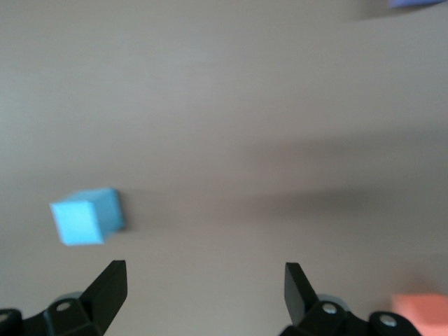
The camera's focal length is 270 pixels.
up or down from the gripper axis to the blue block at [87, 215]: down
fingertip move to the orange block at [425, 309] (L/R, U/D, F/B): right by 0.29 m, down by 0.16 m, forward by 0.19 m
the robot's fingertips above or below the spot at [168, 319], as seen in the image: above
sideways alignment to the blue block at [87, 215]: left by 0.18 m
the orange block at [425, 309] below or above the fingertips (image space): below
